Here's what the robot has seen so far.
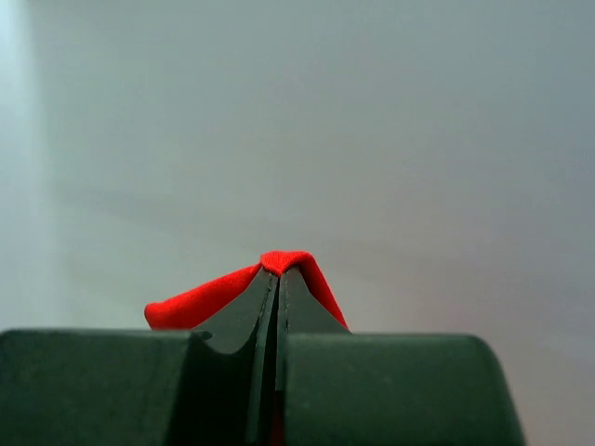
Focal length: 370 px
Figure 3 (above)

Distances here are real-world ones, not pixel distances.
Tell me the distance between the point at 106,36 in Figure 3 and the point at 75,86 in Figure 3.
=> Roughly 13.1 cm in a straight line.
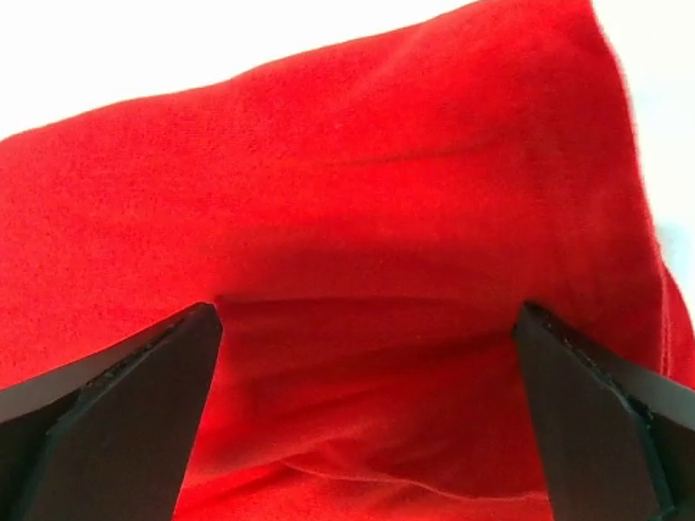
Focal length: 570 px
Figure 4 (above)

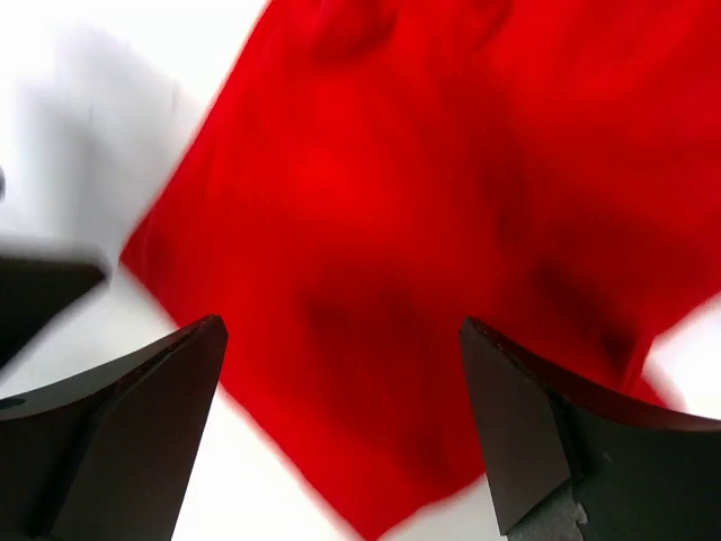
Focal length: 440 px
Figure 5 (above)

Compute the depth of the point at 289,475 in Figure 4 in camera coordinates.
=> 17.1 cm.
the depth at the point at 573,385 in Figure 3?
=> It's 38.2 cm away.
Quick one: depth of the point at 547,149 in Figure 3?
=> The point at 547,149 in Figure 3 sits about 34.7 cm away.
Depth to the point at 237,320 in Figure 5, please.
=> 24.2 cm, roughly.
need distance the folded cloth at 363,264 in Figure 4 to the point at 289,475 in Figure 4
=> Approximately 7.2 cm.
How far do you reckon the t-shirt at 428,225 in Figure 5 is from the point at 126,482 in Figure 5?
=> Roughly 14.0 cm in a straight line.
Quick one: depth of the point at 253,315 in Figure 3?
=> Its depth is about 8.8 cm.
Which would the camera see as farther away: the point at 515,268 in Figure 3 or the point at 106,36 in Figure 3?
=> It would be the point at 106,36 in Figure 3.
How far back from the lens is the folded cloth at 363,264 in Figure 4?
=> Somewhere near 14.4 cm.
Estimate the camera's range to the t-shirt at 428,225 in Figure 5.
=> Looks like 18.7 cm.
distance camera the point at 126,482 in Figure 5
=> It's 8.8 cm away.
